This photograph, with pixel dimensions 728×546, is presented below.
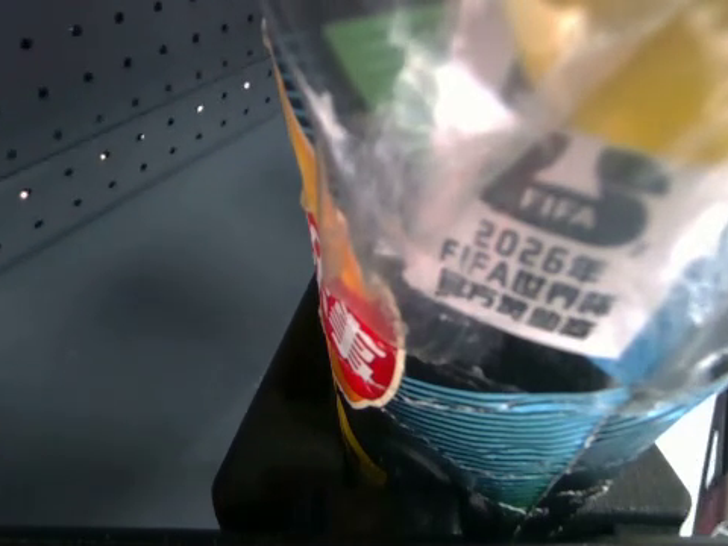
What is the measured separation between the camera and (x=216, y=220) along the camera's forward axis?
13.41 inches

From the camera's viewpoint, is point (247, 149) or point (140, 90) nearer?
point (140, 90)

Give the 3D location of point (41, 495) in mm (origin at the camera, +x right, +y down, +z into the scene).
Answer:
(-142, 98, 220)

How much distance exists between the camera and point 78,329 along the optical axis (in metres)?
0.269

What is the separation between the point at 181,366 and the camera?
0.887ft

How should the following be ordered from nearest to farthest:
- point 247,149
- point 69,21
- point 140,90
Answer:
point 69,21
point 140,90
point 247,149

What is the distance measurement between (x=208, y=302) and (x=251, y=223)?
0.071 metres

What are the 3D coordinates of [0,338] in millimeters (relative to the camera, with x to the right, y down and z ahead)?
(-184, 34, 255)

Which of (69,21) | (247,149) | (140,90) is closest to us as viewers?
(69,21)

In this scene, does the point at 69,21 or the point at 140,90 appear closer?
the point at 69,21

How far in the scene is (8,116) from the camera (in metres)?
0.237

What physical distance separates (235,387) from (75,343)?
8.7cm

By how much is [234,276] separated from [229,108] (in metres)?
0.138

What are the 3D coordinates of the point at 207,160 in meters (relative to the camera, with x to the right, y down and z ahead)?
(-0.116, -0.084, 0.373)

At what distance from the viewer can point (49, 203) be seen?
0.283 metres

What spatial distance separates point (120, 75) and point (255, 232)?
0.396 ft

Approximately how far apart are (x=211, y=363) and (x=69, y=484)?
8.4cm

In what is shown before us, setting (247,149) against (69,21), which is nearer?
(69,21)

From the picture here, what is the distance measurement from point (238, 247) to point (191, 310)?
57 millimetres

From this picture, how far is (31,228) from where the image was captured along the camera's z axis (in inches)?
11.08

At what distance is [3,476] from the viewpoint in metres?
0.221

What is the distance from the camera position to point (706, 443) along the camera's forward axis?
0.489m

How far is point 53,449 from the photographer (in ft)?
0.760
